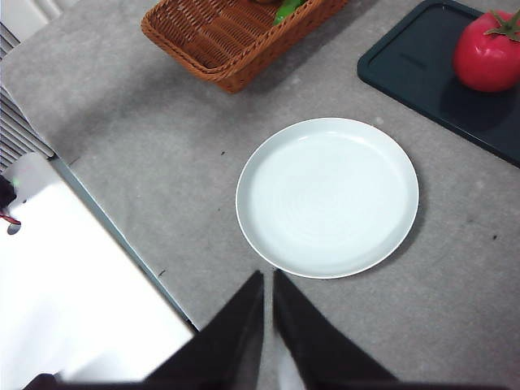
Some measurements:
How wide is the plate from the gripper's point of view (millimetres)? It measures about 187 millimetres.
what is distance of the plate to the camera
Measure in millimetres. Its depth is about 392 millimetres.
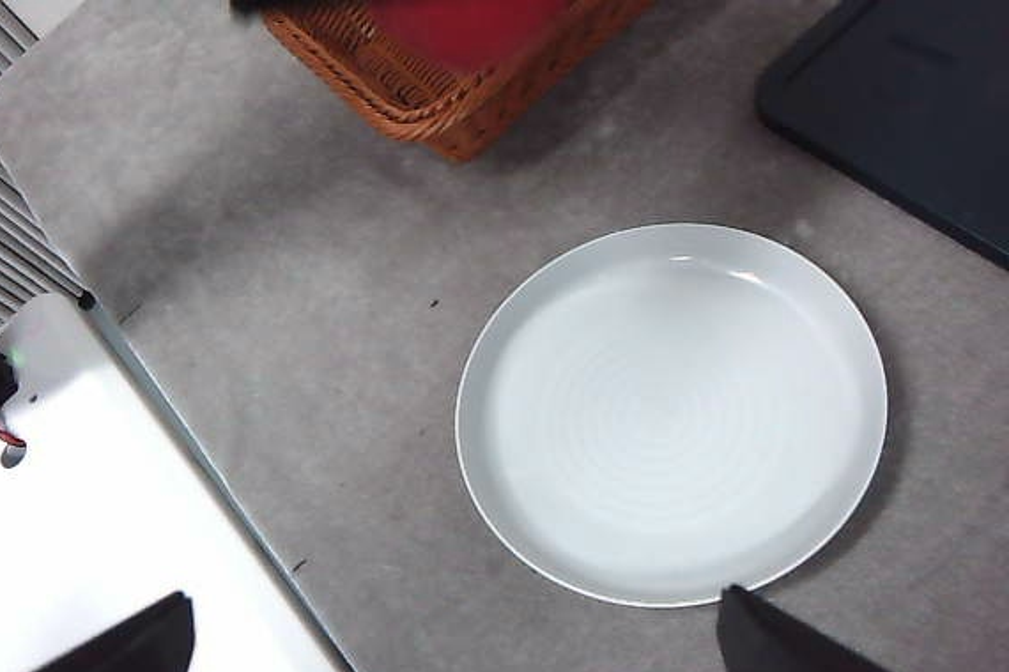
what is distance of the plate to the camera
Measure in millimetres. Its depth is about 368 millimetres.
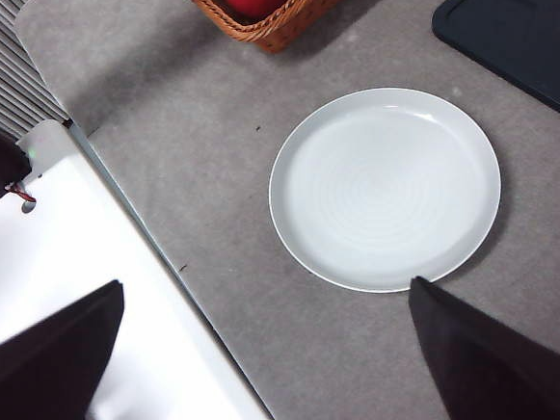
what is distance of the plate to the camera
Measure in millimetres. Its depth is about 373 millimetres.
